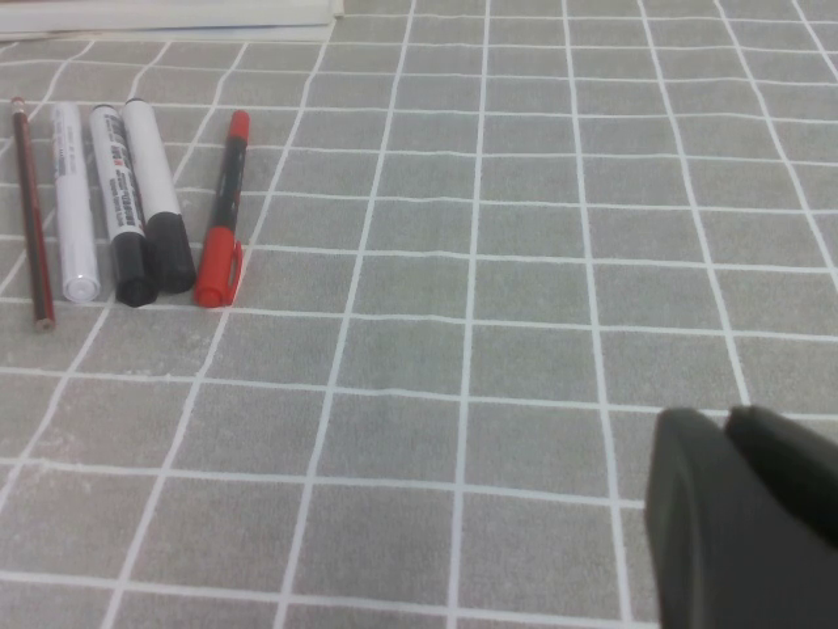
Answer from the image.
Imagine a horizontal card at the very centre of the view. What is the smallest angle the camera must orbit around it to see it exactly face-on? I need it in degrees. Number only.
46

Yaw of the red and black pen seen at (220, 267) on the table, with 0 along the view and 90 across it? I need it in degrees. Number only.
2

